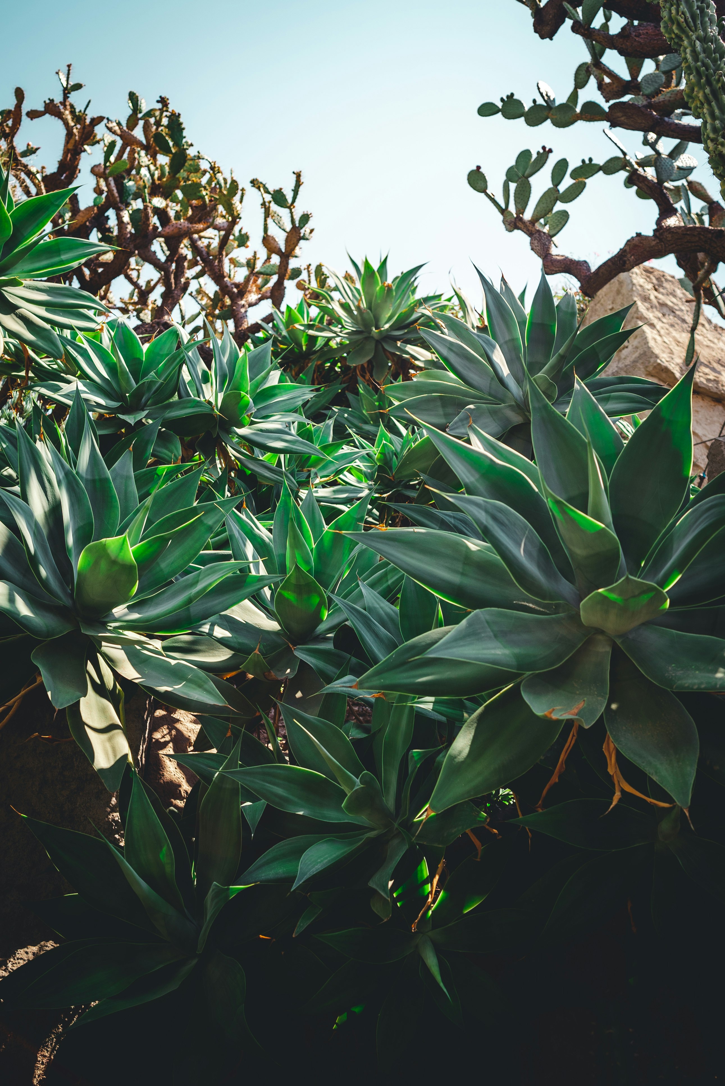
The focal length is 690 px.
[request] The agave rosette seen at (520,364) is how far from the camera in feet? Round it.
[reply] 7 ft
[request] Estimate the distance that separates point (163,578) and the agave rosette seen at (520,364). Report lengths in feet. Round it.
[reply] 4 ft
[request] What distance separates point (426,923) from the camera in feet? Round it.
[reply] 4 ft
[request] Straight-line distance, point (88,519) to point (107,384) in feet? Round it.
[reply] 3 ft
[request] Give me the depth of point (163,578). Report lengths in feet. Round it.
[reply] 5 ft
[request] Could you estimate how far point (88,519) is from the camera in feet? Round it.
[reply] 5 ft
